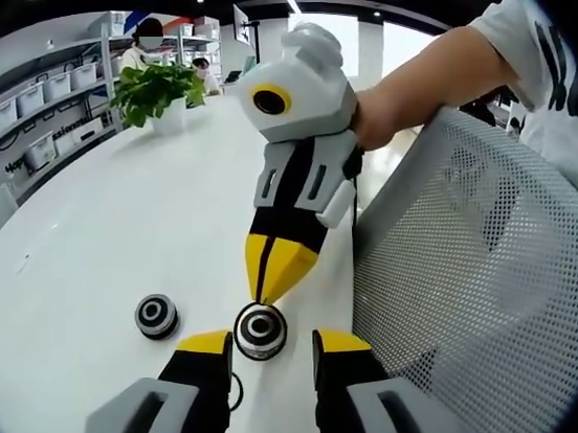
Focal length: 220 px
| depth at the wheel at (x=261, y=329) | 15.2 cm |
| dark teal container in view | no |
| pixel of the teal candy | not visible |
